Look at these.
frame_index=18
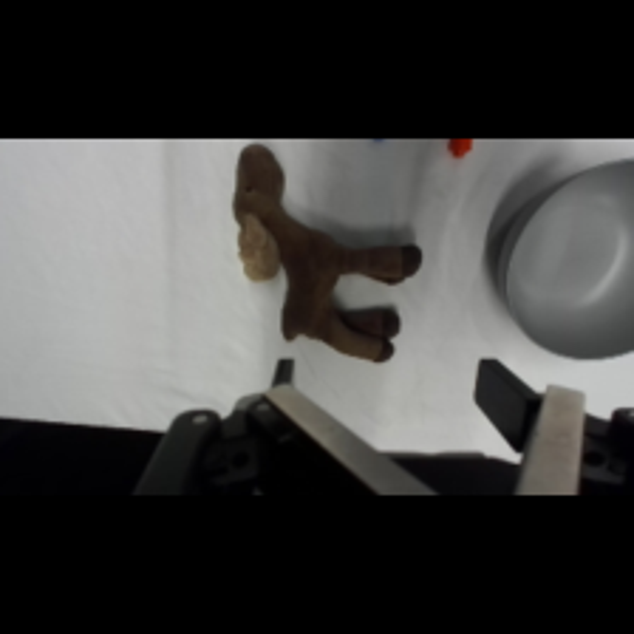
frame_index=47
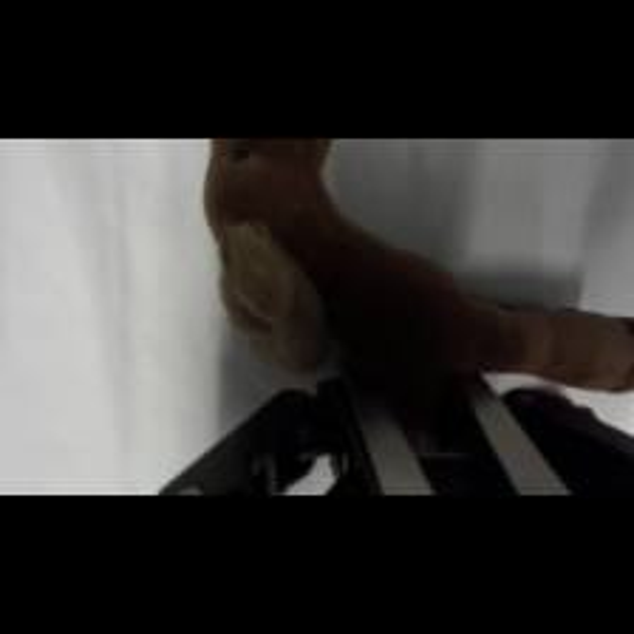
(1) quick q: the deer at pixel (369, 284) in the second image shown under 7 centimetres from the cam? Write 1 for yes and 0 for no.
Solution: 0
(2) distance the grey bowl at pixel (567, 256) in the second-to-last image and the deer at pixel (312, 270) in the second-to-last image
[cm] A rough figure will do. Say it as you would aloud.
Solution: Twenty-six centimetres.
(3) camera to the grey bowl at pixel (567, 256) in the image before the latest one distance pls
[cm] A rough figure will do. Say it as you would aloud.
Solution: Thirty-five centimetres.
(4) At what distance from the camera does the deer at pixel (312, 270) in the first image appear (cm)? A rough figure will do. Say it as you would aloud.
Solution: Thirty-one centimetres.
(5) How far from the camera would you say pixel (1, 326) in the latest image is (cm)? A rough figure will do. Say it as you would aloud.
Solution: Sixteen centimetres.
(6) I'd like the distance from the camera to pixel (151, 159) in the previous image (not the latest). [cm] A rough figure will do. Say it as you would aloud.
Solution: Thirty-three centimetres.
